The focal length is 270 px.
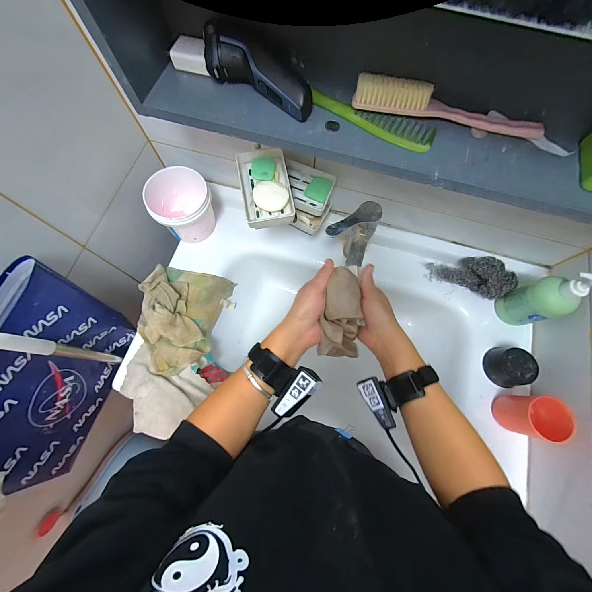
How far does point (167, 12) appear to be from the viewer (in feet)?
1.138

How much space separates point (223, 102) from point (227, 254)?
33.4 centimetres

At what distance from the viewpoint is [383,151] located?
33.0 centimetres

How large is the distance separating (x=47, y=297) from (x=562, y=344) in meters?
0.879

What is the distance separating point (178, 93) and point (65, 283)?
339 mm

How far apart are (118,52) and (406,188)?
18.32 inches

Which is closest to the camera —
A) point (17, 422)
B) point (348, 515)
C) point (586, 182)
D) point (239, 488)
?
point (348, 515)

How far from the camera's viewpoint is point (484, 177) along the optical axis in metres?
0.320

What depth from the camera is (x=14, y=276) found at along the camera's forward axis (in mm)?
401

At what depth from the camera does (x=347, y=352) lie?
1.438 ft

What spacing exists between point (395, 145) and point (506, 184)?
0.449 feet

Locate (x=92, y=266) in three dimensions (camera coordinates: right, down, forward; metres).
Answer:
(-0.396, -0.058, 0.530)

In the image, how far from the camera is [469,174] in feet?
1.048

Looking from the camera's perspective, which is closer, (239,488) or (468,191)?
(239,488)

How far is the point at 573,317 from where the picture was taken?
0.496 metres

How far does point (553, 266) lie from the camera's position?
22.59 inches

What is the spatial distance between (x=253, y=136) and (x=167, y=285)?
36.2 cm

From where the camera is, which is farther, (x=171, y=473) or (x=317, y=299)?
(x=317, y=299)

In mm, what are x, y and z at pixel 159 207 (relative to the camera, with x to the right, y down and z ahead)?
(-303, -196, 604)

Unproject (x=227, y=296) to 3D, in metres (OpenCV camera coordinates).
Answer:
(-0.164, 0.000, 0.656)

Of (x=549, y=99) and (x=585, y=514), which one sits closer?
(x=549, y=99)

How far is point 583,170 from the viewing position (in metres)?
0.316

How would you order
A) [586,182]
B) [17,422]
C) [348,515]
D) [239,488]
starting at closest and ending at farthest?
[348,515] → [239,488] → [586,182] → [17,422]
